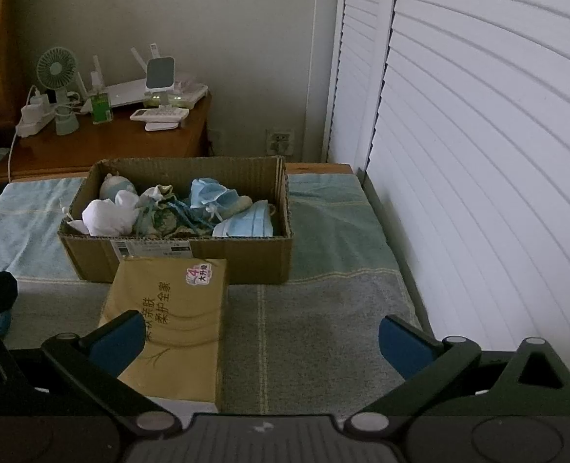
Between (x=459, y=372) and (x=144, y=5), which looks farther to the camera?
(x=144, y=5)

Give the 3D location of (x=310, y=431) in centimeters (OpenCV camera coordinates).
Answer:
(0.5, 3.3, 5.4)

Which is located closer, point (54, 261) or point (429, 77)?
point (429, 77)

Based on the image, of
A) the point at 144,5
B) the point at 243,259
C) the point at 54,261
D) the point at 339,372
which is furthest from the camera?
the point at 144,5

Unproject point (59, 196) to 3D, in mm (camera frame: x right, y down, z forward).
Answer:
(-321, -51, 447)

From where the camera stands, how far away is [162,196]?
35.2 cm

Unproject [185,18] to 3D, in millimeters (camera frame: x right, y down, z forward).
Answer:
(-250, -550, 795)

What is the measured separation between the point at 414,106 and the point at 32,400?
16.04 inches

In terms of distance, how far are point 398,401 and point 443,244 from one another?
28.5cm

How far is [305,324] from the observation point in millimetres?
317

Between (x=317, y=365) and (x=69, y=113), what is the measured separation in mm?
777

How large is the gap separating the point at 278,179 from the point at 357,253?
122mm

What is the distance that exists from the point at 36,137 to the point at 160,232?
2.084ft

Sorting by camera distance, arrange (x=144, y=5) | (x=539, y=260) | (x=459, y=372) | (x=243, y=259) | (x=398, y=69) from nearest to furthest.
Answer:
(x=459, y=372) → (x=539, y=260) → (x=243, y=259) → (x=398, y=69) → (x=144, y=5)

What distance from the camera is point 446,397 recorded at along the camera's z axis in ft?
0.224

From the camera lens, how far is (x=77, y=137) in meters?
0.701

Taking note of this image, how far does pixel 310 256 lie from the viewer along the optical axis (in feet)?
1.252

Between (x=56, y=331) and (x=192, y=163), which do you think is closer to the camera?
(x=56, y=331)

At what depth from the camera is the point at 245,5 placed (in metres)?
0.793

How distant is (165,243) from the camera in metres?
0.304

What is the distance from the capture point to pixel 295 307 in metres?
0.330

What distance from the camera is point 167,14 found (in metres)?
0.781

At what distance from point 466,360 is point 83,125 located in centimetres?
89.7
